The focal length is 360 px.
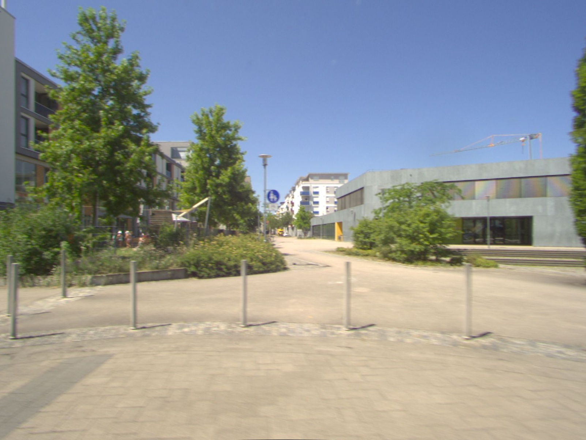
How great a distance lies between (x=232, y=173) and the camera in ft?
69.1

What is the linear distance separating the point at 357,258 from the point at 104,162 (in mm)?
13072

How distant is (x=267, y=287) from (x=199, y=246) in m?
4.83

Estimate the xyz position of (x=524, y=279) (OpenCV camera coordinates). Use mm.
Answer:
(6723, 1674, 10643)

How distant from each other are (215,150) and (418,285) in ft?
52.3

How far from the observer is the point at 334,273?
12.0m

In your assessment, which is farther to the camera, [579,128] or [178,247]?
[178,247]

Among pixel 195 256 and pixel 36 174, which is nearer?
pixel 195 256

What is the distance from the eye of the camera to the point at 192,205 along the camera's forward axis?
21091 millimetres

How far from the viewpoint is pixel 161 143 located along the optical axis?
13.5 meters

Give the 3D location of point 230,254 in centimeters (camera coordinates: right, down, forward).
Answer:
(-209, 111, 1194)

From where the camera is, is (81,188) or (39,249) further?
(81,188)

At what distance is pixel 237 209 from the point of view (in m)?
22.2

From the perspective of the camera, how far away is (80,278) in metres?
8.75

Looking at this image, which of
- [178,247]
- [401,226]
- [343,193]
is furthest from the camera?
[343,193]

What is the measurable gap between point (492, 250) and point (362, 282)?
1094 inches

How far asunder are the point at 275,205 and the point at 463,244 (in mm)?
30548

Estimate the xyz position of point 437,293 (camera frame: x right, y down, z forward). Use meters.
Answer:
(3.20, 1.57, 8.07)

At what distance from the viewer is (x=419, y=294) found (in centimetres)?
793

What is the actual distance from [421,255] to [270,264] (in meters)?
7.51

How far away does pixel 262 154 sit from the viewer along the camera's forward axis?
1595 centimetres

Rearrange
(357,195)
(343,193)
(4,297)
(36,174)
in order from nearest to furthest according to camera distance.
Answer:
(4,297)
(36,174)
(357,195)
(343,193)

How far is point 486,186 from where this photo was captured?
38.2m
